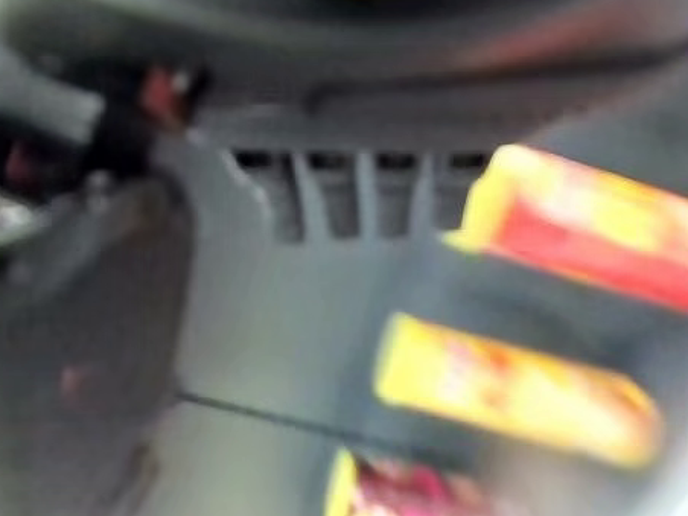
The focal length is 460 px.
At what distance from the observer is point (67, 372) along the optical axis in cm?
9.5

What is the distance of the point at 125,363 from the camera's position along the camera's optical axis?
104 mm

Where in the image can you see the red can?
(638, 242)

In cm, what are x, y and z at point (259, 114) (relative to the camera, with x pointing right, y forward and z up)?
(-1.2, 6.5, 2.0)

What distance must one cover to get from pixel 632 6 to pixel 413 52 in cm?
2.5

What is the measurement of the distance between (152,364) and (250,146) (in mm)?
65

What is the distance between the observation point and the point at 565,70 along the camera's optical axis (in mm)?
54

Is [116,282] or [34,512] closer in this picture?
[116,282]

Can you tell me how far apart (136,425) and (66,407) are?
0.045 meters

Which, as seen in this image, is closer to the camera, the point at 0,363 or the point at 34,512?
the point at 0,363

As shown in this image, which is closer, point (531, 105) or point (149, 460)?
point (531, 105)

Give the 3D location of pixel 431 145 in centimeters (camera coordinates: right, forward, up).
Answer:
(1.3, 6.9, 1.7)

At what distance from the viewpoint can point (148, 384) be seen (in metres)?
0.111

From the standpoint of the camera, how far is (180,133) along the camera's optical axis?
0.224 ft

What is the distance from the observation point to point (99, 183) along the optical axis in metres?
0.071

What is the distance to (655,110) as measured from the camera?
0.367m

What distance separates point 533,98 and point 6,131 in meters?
0.069

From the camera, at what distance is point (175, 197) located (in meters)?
0.090
